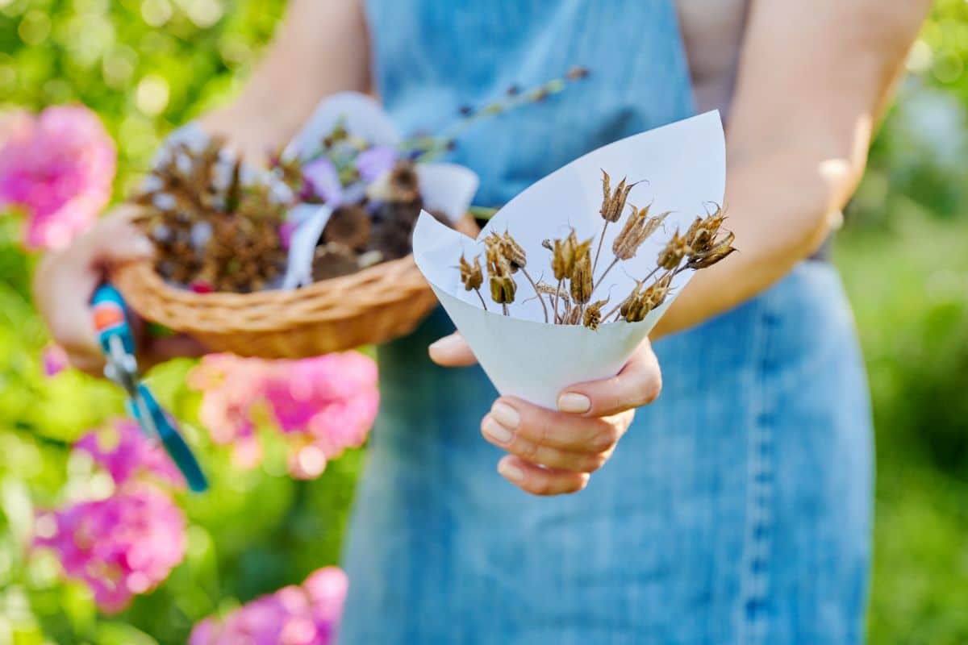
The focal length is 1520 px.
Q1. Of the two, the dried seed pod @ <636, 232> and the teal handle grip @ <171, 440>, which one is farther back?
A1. The teal handle grip is further.

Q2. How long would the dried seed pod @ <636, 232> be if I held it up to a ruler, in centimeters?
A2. Around 4.1cm long.

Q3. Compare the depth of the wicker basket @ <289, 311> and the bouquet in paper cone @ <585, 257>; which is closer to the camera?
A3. The bouquet in paper cone is nearer the lens.

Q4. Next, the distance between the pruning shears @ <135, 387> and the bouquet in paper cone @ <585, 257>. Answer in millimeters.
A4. Around 520mm, point to point.

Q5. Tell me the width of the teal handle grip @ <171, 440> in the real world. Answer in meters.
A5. Just about 0.018m.

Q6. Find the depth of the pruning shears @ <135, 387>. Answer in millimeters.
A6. It's 1257mm away.

